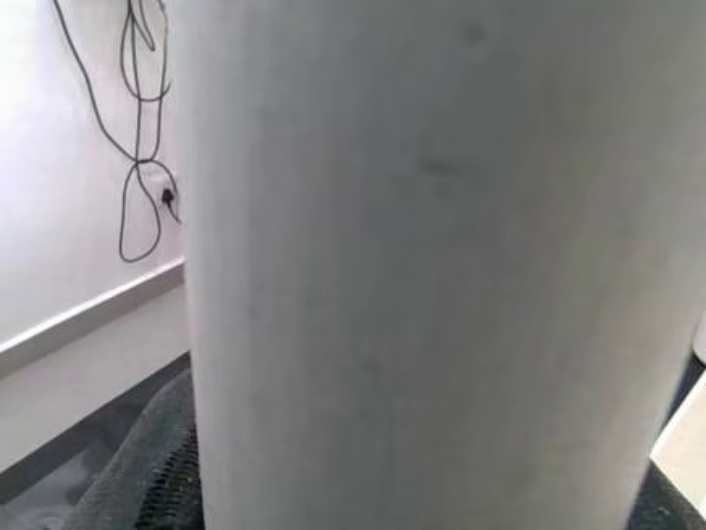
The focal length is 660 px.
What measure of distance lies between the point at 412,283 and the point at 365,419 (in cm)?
1.2

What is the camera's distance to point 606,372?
2.05 inches

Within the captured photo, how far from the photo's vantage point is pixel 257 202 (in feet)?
0.162

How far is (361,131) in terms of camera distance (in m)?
0.045

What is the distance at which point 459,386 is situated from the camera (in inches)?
1.99

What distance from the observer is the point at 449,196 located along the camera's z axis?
0.045 m

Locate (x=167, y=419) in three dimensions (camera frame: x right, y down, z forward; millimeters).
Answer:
(-21, 17, 72)

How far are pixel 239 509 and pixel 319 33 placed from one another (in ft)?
0.123

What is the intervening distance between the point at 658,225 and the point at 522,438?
19 mm

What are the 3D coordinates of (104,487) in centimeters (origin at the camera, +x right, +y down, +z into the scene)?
(-2.5, 2.2, 6.4)

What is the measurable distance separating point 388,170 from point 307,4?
1.2cm

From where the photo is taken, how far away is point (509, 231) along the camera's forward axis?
4.6 cm

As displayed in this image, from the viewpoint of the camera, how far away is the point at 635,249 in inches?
1.90

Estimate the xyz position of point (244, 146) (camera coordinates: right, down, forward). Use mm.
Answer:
(-8, -9, 48)

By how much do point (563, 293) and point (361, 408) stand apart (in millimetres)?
17

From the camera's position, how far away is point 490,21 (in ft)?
0.137

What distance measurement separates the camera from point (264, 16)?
0.147 ft

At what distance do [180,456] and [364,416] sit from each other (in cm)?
2.4
